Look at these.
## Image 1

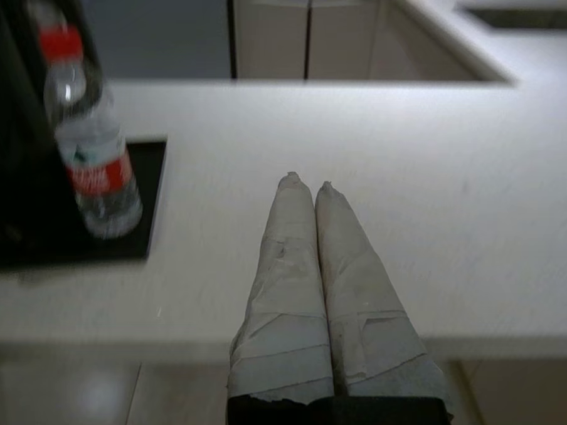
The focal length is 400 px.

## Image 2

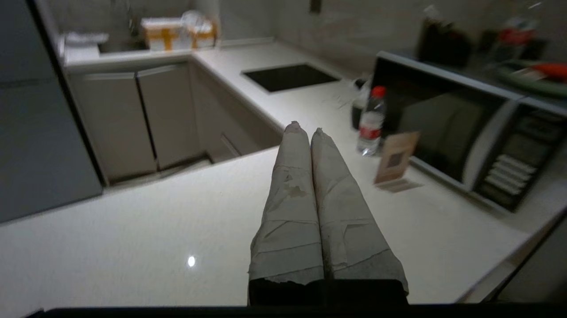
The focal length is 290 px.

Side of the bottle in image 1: left.
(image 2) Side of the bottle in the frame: right.
